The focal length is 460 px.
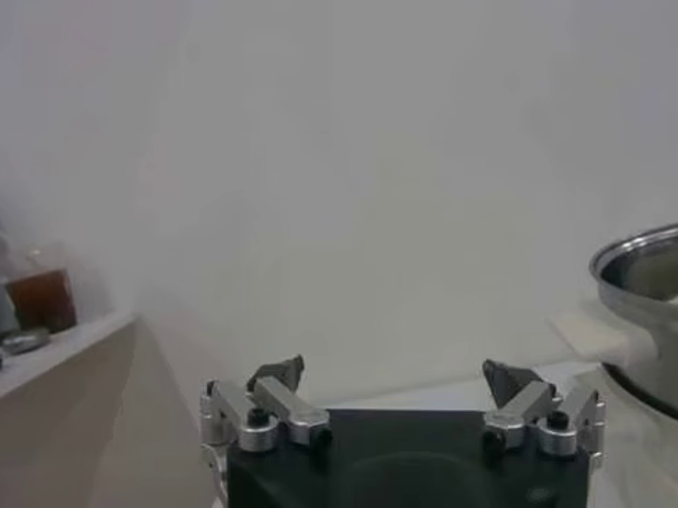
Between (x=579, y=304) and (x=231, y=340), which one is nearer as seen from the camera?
(x=579, y=304)

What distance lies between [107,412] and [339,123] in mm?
607

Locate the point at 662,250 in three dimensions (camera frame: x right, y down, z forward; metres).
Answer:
(0.301, -0.003, 0.396)

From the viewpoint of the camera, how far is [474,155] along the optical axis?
610mm

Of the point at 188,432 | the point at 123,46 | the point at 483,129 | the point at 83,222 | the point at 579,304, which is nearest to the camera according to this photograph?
the point at 579,304

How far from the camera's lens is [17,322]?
0.69 metres

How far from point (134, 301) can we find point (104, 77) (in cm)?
32.7

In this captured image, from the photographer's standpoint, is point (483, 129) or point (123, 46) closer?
point (483, 129)

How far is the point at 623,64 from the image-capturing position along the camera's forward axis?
55.8 centimetres

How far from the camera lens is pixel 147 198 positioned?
2.267 feet

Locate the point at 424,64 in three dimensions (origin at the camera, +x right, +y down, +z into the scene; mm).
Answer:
(114, -251, 595)

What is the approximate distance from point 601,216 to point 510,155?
154mm

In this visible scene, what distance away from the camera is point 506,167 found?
23.88 inches

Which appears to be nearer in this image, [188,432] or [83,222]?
[83,222]

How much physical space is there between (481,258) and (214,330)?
420 mm

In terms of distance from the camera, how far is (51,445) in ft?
2.67

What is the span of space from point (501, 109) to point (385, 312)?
0.33 m

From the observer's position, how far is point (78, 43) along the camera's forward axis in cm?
65.7

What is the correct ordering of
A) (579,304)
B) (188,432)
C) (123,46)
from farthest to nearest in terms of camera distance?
(188,432) > (123,46) > (579,304)

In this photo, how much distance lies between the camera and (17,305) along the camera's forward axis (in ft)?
2.14

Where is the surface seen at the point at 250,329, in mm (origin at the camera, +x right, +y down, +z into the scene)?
(-134, 116, 713)

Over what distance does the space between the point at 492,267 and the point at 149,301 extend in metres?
0.52

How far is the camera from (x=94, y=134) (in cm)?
68.2
